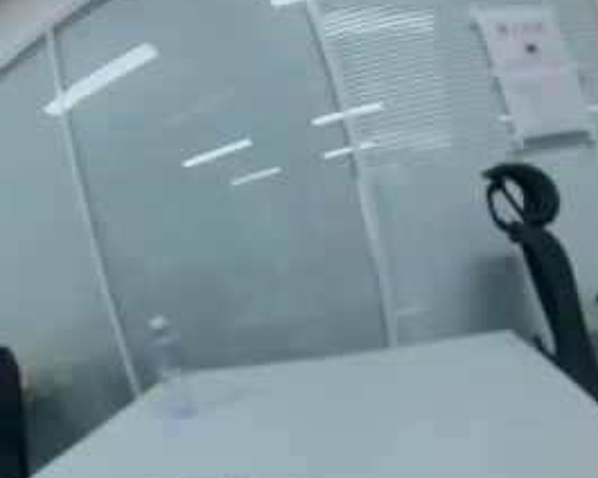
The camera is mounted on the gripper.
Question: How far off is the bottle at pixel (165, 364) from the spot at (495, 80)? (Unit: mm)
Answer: 1322

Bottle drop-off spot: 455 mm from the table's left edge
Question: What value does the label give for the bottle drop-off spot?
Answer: 455 mm

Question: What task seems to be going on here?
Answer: Unclear; possibly reaching for the bottle

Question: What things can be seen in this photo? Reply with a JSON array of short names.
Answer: ["white table", "clear plastic bottle", "black office chair with headrest", "part of a dark object at the left edge", "glass partition", "window blinds", "paper notice", "light reflections"]

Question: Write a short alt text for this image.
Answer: Clear bottle on a white table in a glass-walled office

